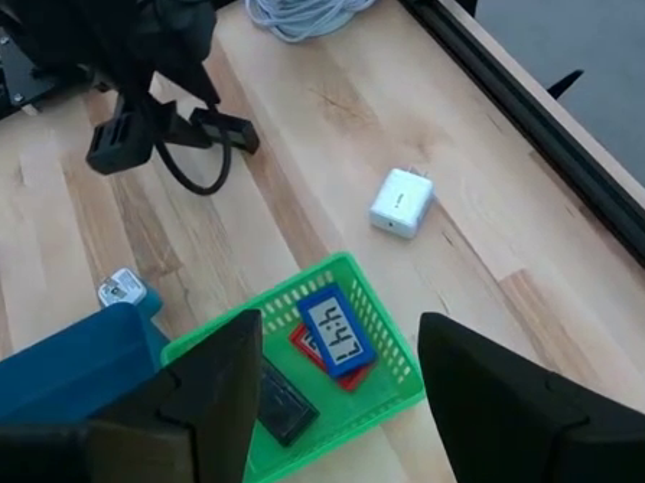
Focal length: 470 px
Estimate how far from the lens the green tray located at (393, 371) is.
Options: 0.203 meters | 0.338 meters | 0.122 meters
0.338 meters
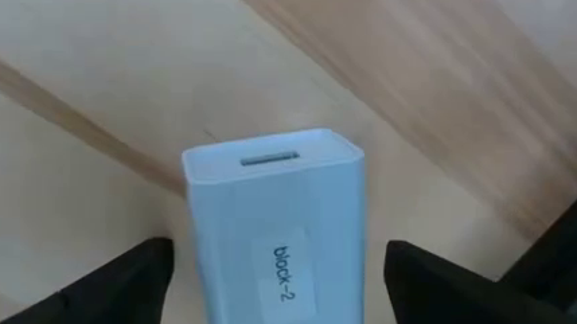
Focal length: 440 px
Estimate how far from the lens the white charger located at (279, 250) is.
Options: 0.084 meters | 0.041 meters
0.084 meters
